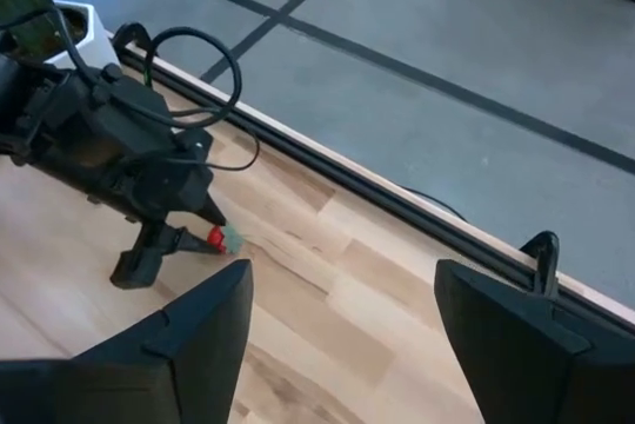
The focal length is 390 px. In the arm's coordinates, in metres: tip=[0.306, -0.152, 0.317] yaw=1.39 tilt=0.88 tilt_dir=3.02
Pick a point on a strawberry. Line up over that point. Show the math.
Strawberry: pixel (216, 240)
Spot straight below the gripper: (350, 386)
Gap right in the image ≈ -0.150 m
Gap up in the image ≈ 0.152 m
Image right, in the arm's axes = (cos(yaw), sin(yaw)) = (cos(1.39), sin(1.39)) = (0.180, 0.984)
Image up, in the arm's axes = (-sin(yaw), cos(yaw)) = (-0.984, 0.180)
Move = gap right × image right + gap up × image up = -0.150 × (0.180, 0.984) + 0.152 × (-0.984, 0.180) = (-0.177, -0.120) m
Target = tip + move = (0.306, -0.152) + (-0.177, -0.120) = (0.129, -0.272) m
Length of the move = √((-0.177)² + (-0.120)²) = 0.214 m
Lined up to begin with (within 0.02 m)? 0.214 ≥ 0.02, so no
